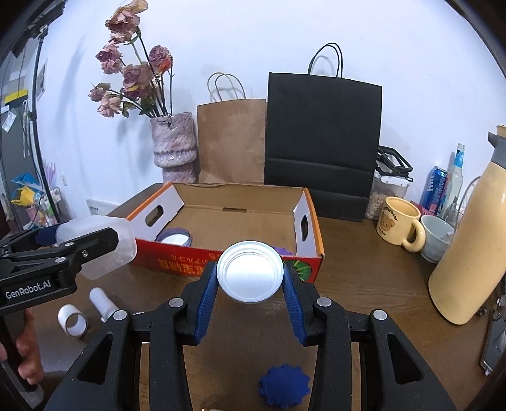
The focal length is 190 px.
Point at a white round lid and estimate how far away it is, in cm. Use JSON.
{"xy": [249, 275], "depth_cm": 10.9}
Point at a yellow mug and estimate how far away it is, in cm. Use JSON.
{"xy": [399, 224], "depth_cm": 31.1}
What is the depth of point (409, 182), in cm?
33.9
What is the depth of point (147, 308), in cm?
22.5
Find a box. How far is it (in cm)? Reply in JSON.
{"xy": [312, 227], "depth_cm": 28.9}
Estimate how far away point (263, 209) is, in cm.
44.8
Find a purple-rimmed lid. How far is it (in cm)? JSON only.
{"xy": [175, 237], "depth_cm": 36.1}
